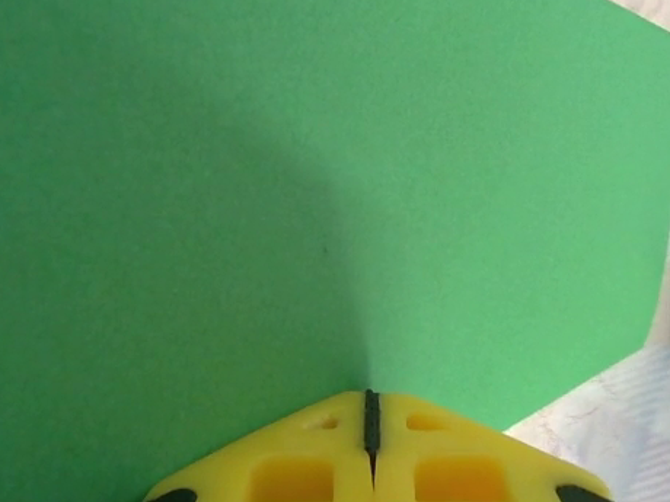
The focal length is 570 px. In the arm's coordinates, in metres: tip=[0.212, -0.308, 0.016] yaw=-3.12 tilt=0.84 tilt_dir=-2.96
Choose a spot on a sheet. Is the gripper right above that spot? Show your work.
Sheet: pixel (274, 150)
Spot straight below the gripper: (353, 414)
Gap right in the picture ≈ -0.012 m
Gap up in the picture ≈ 0.047 m
Picture right, in the arm's axes = (cos(yaw), sin(yaw)) = (cos(-3.12), sin(-3.12)) = (-1.000, -0.022)
Picture up, in the arm's axes = (-sin(yaw), cos(yaw)) = (0.022, -1.000)
Move = gap right × picture right + gap up × picture up = -0.012 × (-1.000, -0.022) + 0.047 × (0.022, -1.000) = (0.013, -0.047) m
Goal = tip + move = (0.212, -0.308) + (0.013, -0.047) = (0.225, -0.355) m
Distance to move = √(0.013² + (-0.047)²) = 0.049 m
Lined up (within 0.02 m)? 0.049 ≥ 0.02, so no
